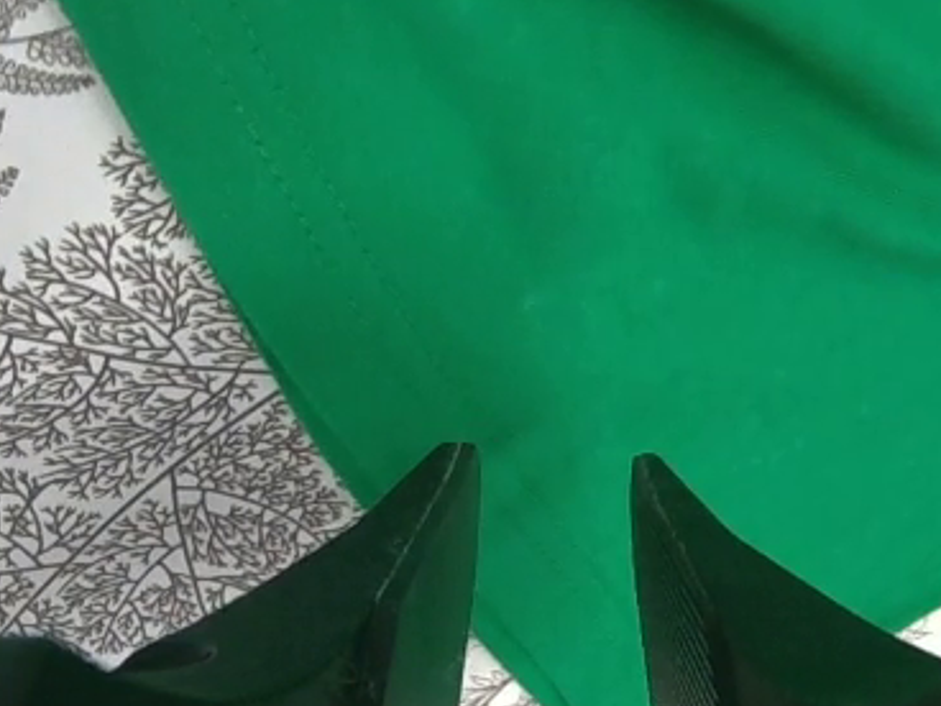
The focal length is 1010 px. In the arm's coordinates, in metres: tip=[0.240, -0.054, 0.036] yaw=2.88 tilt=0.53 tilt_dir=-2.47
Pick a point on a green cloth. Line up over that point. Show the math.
Green cloth: pixel (863, 124)
Going straight down, the gripper lands at: (500, 394)
Offset right in the picture ≈ 0.063 m
Offset up in the picture ≈ 0.042 m
Picture right, in the arm's axes = (cos(yaw), sin(yaw)) = (cos(2.88), sin(2.88)) = (-0.966, 0.259)
Picture up, in the arm's axes = (-sin(yaw), cos(yaw)) = (-0.259, -0.966)
Move = offset right × picture right + offset up × picture up = 0.063 × (-0.966, 0.259) + 0.042 × (-0.259, -0.966) = (-0.072, -0.024) m
Goal = tip + move = (0.240, -0.054) + (-0.072, -0.024) = (0.168, -0.078) m
Length of the move = √((-0.072)² + (-0.024)²) = 0.076 m
Lined up already (within 0.02 m)? 0.076 ≥ 0.02, so no
